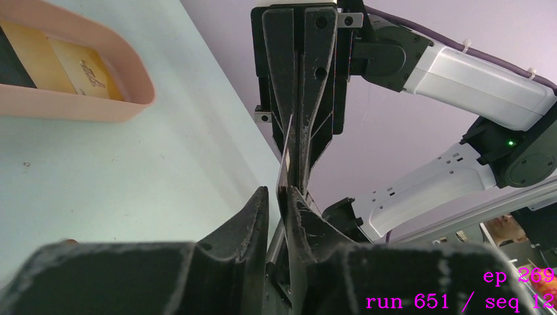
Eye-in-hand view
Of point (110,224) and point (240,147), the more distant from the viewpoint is point (240,147).
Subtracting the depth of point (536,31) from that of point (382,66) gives -31.9 centimetres.
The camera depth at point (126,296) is 3.0 centimetres.
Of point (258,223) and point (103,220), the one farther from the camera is point (103,220).
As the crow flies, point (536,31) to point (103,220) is 84.2 centimetres.
